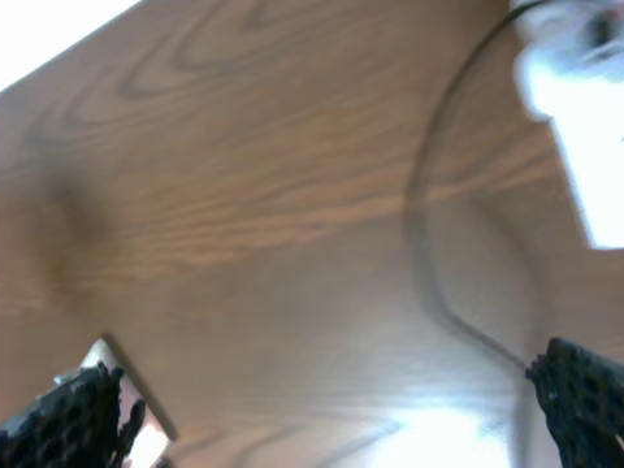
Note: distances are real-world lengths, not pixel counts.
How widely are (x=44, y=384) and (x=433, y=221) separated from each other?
1.870 ft

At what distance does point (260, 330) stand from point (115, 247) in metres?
0.233

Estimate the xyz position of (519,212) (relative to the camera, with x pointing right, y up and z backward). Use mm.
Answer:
(166, 17, -336)

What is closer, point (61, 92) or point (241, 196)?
point (241, 196)

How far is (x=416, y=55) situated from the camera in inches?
14.78

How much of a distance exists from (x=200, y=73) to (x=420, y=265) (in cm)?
32.7

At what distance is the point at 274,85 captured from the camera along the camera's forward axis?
437 millimetres

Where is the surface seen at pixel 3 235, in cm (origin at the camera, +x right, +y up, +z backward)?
(-47.0, -0.3, -63.7)

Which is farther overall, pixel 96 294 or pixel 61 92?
pixel 61 92

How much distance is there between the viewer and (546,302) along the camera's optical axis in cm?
32.5

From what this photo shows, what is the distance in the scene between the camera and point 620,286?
0.305 m

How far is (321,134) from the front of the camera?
41.3cm

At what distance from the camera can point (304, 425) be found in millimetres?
411

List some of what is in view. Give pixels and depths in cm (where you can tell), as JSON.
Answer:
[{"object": "socket", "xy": [615, 130], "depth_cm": 28.9}, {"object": "cable", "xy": [423, 250]}]

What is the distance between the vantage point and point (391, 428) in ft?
1.227

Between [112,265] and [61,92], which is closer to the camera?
[112,265]

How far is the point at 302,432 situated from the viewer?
41.2 cm

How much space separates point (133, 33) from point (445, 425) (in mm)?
564
